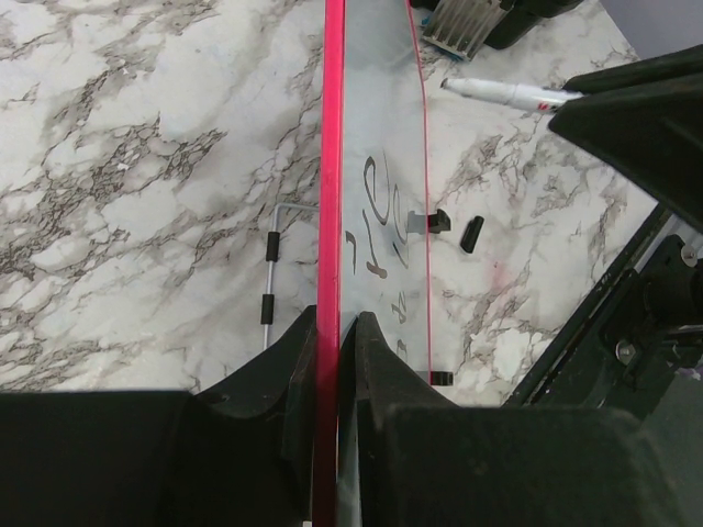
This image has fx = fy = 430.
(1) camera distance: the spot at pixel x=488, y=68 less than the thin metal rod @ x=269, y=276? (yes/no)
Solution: no
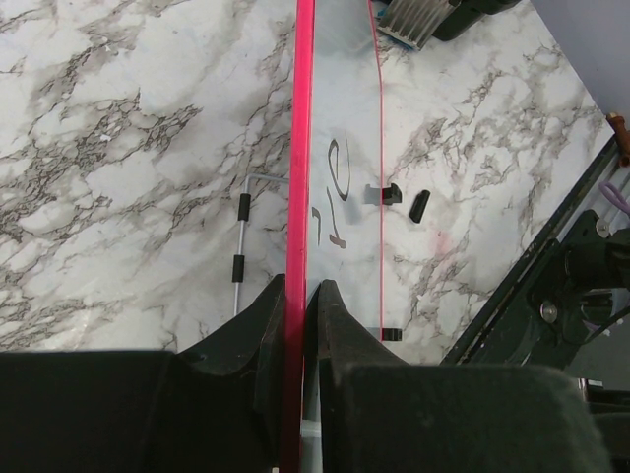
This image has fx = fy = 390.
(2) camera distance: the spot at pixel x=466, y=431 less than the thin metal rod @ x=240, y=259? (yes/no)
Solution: yes
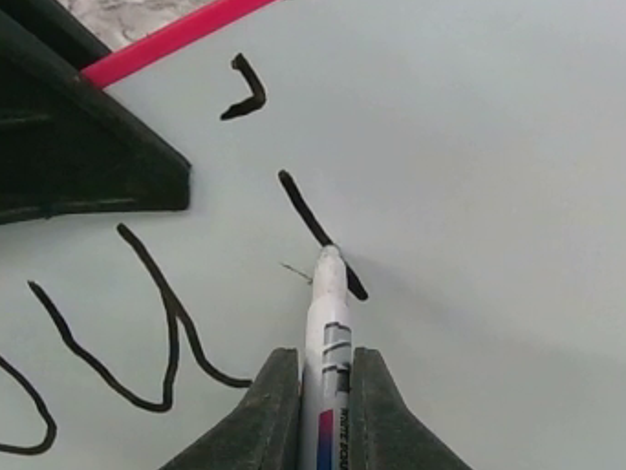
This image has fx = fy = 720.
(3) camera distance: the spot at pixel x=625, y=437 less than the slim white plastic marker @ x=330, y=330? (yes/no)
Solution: no
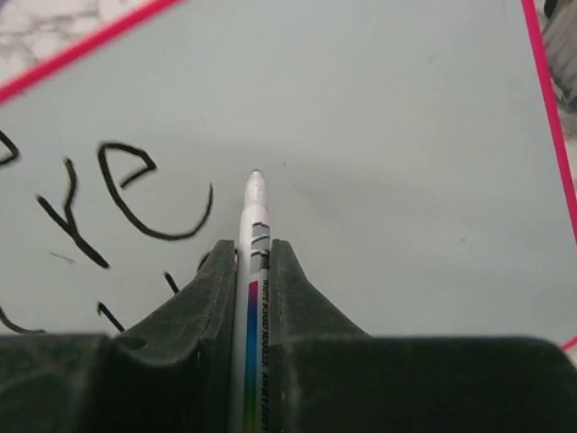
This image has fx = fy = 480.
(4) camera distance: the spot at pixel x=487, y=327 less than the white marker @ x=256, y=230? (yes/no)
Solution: no
